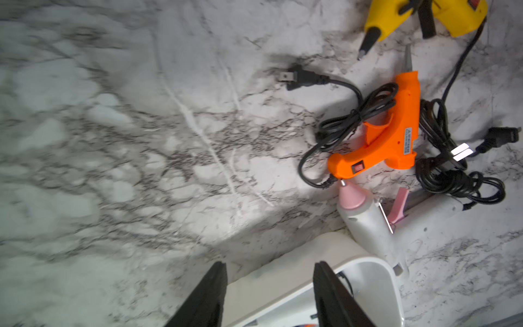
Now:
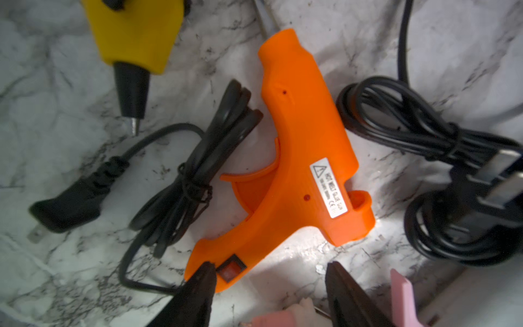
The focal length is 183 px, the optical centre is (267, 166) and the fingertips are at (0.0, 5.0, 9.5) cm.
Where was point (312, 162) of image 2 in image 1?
[406, 127]
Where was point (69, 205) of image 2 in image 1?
[302, 78]
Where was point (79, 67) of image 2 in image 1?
[330, 9]
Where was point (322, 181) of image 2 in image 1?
[406, 137]
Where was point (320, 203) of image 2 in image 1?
[402, 147]
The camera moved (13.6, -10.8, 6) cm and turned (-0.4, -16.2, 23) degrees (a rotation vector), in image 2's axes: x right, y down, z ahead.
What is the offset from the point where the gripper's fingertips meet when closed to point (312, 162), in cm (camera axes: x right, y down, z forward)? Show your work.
Match in image 1: (406, 127)
Lens distortion: small
Corrected for the turn = (406, 127) rotated by (0.4, 16.2, -23) degrees = (472, 34)
Shift in x = 472 - 312 = 160 px
Pixels from centre = 472 - 267 = 205 px
Depth = (focal length * move right - pixels from centre * move ahead) / shift = (183 * 13.6 - 205 * 6) / 160 = (2488.8 - 1230) / 160 = 1258.8 / 160 = 7.9 cm
Right of the camera = (x - centre x) * depth / focal length = (312 - 267) * 7.9 / 183 = 1.9 cm
Down from the camera = (y - centre y) * depth / focal length = (162 - 166) * 7.9 / 183 = -0.2 cm
Offset = (right, down, depth) - fingertips = (1.9, -0.2, 7.9) - (0.0, 5.0, 9.5) = (1.9, -5.2, -1.6) cm
Between the fingers? no
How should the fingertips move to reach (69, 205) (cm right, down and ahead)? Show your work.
Match in image 1: (302, 78)
Lens distortion: small
Corrected for the turn = (302, 78) rotated by (0.4, 16.2, -23) degrees = (317, 52)
Shift in x = 317 - 69 = 248 px
Pixels from centre = 317 - 267 = 50 px
Depth = (focal length * move right - pixels from centre * move ahead) / shift = (183 * 13.6 - 50 * 6) / 248 = (2488.8 - 300) / 248 = 2188.8 / 248 = 8.8 cm
Right of the camera ≈ -9.6 cm
Down from the camera ≈ 1.7 cm
Offset = (right, down, depth) - fingertips = (-9.6, 1.7, 8.8) - (0.0, 5.0, 9.5) = (-9.6, -3.3, -0.7) cm
Between the fingers? no
